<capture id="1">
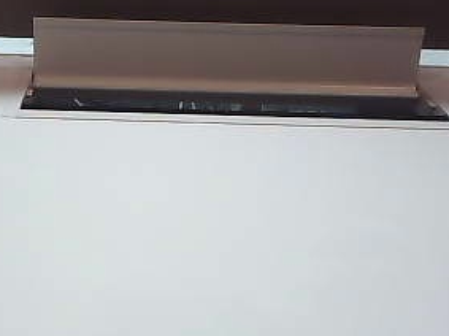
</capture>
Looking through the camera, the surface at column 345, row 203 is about fifty centimetres away.
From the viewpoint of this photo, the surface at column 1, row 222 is forty-four centimetres away.
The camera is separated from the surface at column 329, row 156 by fifty-six centimetres.
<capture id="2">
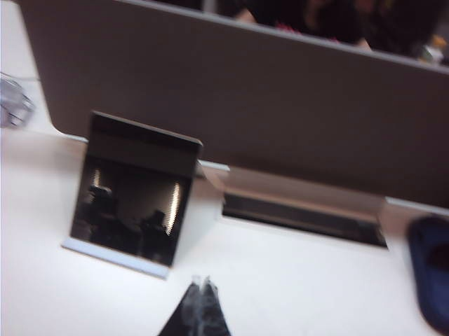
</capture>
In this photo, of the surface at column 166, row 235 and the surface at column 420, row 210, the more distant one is the surface at column 420, row 210.
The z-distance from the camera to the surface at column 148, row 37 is fifty-four centimetres.
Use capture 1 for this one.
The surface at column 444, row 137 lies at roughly sixty-one centimetres from the camera.
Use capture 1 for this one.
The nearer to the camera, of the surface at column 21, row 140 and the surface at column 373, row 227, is the surface at column 373, row 227.
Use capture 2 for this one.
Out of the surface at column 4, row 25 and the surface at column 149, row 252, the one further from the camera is the surface at column 4, row 25.
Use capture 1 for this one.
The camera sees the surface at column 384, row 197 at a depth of fifty-one centimetres.
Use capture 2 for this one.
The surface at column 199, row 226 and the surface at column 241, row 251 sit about ten centimetres from each other.
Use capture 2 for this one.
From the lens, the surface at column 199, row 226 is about sixty-five centimetres away.
